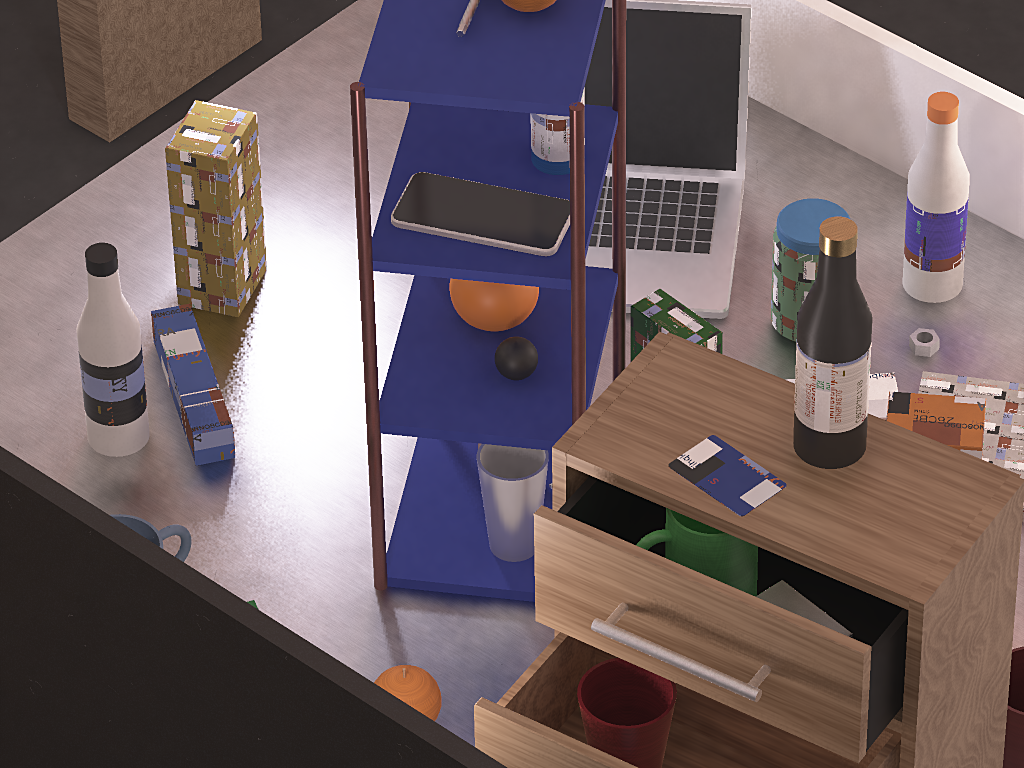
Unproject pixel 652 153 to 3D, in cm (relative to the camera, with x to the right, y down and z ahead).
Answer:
(14.3, -23.5, 476.4)

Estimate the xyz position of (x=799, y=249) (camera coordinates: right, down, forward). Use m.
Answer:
(0.278, -0.130, 4.513)

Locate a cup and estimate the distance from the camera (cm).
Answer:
(627, 711), 395.3 cm

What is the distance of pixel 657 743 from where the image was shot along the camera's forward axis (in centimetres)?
389.6

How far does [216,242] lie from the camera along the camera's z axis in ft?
15.02

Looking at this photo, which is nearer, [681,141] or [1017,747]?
[1017,747]

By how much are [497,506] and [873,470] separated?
22.78 inches

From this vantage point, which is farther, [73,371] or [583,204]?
[73,371]

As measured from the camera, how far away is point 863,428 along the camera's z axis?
3.81 metres

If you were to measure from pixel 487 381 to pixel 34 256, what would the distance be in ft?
2.17

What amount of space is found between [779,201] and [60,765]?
1.09m

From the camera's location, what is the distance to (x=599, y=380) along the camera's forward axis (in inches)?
179.47

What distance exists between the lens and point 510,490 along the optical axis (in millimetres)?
4281

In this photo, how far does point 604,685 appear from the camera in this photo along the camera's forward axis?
3.93 meters

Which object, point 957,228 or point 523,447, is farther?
point 957,228

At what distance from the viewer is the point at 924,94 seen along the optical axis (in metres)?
4.70

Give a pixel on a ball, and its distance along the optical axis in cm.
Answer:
(516, 358), 422.6 cm

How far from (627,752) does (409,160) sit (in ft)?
2.02

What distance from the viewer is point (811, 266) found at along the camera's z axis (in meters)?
4.52
